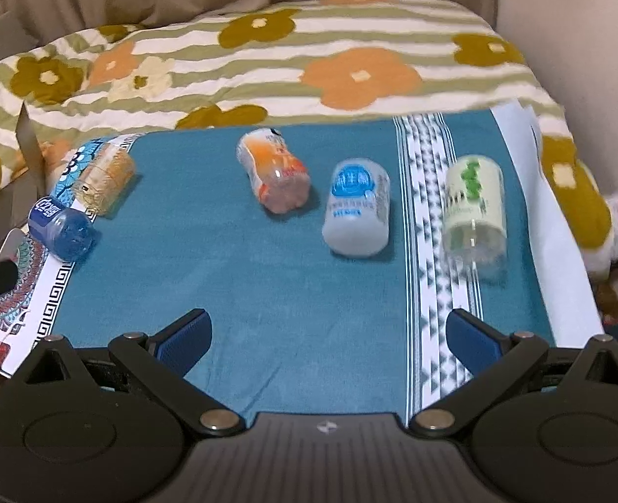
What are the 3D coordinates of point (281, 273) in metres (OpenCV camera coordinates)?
(-0.027, 0.022, 0.357)

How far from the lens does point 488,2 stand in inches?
41.97

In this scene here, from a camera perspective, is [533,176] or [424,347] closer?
[424,347]

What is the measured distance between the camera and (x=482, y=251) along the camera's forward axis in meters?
0.301

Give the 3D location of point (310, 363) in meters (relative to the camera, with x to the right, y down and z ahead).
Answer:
(0.001, 0.096, 0.307)

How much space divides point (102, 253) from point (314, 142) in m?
0.302

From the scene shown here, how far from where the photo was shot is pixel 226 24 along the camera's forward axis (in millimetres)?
1075

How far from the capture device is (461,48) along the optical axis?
85.7 cm

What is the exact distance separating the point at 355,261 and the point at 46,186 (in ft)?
2.903

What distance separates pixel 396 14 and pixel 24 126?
1161 mm

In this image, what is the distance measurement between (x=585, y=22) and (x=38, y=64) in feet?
5.983

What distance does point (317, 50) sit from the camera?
2.989 feet

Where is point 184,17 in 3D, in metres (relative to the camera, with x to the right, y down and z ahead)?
(-0.548, -0.986, 1.275)

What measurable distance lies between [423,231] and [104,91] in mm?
1145

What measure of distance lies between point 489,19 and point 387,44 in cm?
64.8

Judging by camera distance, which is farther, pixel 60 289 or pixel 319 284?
pixel 60 289

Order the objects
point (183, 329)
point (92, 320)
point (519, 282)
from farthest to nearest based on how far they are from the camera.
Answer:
point (92, 320) → point (519, 282) → point (183, 329)

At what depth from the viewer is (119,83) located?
1014 mm

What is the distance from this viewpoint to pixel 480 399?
62 mm

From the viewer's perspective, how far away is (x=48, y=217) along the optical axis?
0.361m

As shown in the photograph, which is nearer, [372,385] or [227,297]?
[372,385]

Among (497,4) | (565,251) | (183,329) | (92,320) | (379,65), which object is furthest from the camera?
(497,4)

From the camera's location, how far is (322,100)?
798 millimetres
